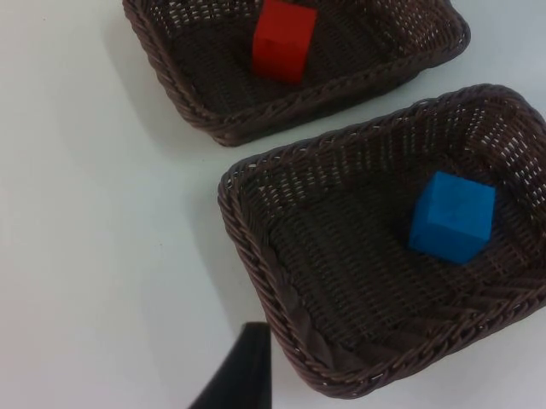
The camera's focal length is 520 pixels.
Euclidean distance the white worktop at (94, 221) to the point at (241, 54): 0.220 meters
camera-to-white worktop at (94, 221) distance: 0.440 meters
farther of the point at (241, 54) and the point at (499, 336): the point at (241, 54)
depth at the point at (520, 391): 0.407 meters
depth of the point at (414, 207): 0.464 meters
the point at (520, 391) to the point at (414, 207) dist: 0.168 meters
